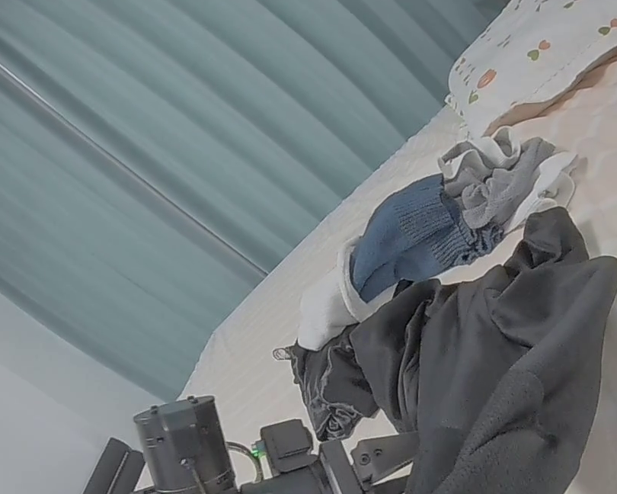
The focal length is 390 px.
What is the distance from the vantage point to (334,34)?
1531mm

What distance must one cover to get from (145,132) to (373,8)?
113.7cm

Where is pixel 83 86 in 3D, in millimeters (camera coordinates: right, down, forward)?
(-1079, -800, 1820)

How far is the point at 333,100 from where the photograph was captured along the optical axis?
5.433ft

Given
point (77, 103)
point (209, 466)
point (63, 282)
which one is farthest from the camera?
point (63, 282)

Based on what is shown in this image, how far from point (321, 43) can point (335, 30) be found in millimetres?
78

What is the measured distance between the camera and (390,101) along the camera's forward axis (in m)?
1.607

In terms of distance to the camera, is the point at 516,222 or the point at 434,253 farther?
the point at 434,253

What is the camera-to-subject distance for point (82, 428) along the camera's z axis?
2.543m

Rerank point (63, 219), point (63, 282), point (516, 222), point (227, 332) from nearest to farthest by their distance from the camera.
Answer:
point (516, 222)
point (227, 332)
point (63, 219)
point (63, 282)

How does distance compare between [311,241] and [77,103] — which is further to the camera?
[77,103]

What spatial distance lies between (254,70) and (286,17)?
0.248 meters

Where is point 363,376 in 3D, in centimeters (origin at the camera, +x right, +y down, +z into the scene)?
(6.4, 15.3, 45.1)

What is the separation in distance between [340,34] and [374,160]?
533 millimetres

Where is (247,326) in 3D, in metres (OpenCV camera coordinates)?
(-0.220, 0.272, 1.383)

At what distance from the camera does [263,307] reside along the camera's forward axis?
137.8 cm

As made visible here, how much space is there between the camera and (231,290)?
227.0 centimetres

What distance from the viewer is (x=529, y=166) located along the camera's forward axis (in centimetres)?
44.7

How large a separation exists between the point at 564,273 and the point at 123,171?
213.6cm

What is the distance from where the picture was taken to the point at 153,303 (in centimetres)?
245.7

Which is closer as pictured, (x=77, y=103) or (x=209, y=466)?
(x=209, y=466)

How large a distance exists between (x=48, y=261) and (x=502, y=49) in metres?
2.723

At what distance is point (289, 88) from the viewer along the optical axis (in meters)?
1.670
